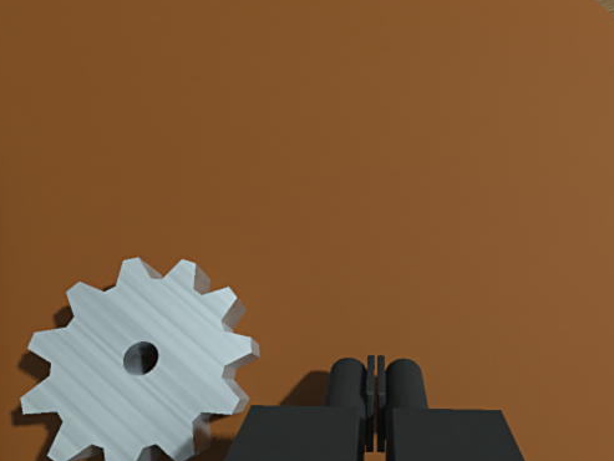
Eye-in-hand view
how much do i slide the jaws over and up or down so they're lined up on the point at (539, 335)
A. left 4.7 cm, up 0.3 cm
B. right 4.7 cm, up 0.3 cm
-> B.
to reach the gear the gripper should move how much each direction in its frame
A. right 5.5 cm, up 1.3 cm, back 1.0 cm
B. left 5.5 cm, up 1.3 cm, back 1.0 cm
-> B.
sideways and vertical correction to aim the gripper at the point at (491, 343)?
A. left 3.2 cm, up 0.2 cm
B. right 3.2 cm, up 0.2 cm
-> B.
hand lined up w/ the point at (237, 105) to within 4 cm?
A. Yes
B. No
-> B.
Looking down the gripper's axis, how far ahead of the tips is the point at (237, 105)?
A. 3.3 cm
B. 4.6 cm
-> B.
